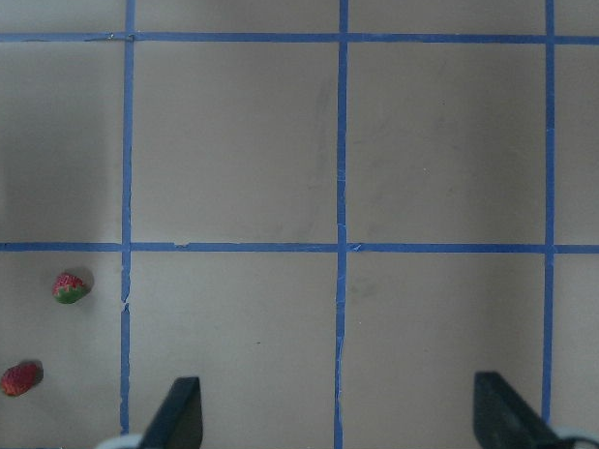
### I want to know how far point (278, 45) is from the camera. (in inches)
It's 19.9 in away.

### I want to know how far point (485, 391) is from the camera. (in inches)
It's 5.4 in away.

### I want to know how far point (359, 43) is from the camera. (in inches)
It's 19.9 in away.

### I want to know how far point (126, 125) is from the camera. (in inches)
It's 19.9 in away.

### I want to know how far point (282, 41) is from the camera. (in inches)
It's 19.9 in away.

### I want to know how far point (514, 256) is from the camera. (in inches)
It's 20.0 in away.

